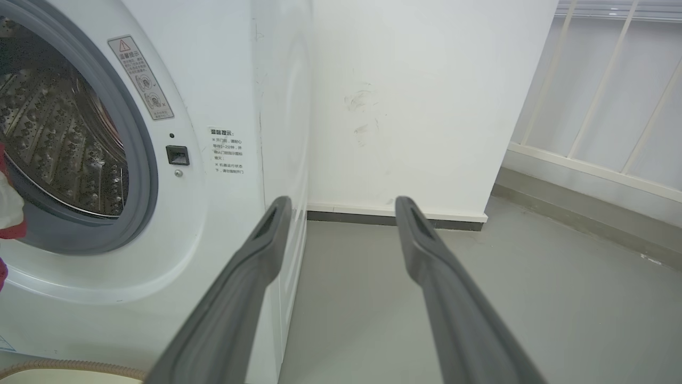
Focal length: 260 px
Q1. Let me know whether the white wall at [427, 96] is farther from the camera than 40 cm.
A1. Yes.

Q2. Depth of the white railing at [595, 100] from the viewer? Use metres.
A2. 1.126 m.

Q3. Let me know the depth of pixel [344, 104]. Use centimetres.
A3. 85.7 cm.

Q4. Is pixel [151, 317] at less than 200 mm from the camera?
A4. No.

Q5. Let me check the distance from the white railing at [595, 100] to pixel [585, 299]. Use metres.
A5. 0.927 m.

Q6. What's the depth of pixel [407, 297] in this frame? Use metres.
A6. 0.736 m.

